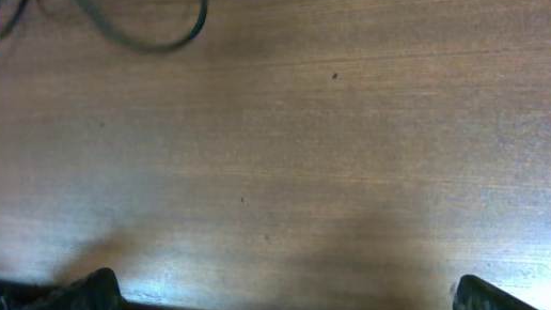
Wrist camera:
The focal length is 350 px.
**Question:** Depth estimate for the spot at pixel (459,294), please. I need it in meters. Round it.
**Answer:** I'd estimate 0.09 meters.

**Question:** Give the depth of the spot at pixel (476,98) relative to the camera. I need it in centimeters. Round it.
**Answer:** That's 28 centimeters.

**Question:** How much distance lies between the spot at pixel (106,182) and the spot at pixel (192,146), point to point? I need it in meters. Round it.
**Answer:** It's about 0.12 meters.

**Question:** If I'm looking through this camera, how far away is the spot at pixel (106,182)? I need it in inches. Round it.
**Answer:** Approximately 15 inches.

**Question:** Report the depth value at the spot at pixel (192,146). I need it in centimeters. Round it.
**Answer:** Its depth is about 36 centimeters.

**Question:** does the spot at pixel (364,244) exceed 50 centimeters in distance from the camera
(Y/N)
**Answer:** N

